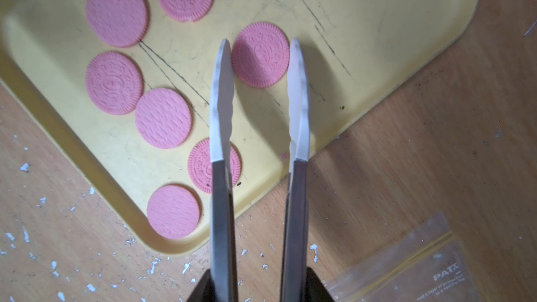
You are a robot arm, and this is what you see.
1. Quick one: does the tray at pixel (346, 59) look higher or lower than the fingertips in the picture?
Higher
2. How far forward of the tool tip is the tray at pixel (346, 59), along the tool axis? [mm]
109 mm
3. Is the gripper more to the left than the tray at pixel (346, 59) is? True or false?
True
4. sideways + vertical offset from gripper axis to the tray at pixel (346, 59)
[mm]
Right by 69 mm / up by 86 mm
